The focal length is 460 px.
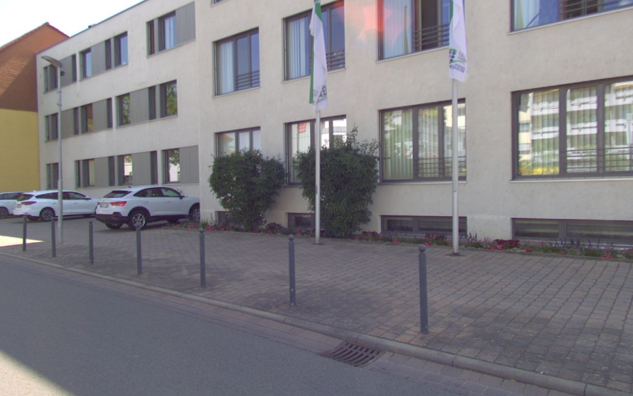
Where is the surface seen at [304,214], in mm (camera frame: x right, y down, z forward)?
(-391, 496, 14202)

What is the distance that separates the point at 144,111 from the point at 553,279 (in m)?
21.3

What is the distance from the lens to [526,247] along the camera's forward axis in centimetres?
955

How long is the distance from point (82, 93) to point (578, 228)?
27.0 metres

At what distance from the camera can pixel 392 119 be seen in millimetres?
12764

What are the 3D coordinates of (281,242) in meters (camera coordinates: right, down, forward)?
(-0.92, 1.12, 11.69)

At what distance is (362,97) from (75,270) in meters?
8.30

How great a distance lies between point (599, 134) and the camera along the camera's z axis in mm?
9992

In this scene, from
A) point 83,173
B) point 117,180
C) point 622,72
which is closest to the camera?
point 622,72

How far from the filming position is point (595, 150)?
1003cm

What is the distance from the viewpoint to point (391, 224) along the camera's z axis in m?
13.4

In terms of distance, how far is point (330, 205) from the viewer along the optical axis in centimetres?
1159

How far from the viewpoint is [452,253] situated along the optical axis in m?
9.42

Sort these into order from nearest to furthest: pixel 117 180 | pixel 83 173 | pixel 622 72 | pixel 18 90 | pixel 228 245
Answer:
1. pixel 622 72
2. pixel 228 245
3. pixel 117 180
4. pixel 83 173
5. pixel 18 90

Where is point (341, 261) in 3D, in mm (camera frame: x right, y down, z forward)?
(470, 1207, 8896)

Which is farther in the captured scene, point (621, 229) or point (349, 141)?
point (349, 141)

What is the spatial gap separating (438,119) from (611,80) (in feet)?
12.2

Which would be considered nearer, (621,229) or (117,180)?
(621,229)

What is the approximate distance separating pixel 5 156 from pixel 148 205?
798 inches

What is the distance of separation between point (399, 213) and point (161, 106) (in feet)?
50.2

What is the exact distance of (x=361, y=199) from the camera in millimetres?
11665

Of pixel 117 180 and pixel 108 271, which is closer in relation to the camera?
pixel 108 271

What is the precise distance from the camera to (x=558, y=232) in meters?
10.8
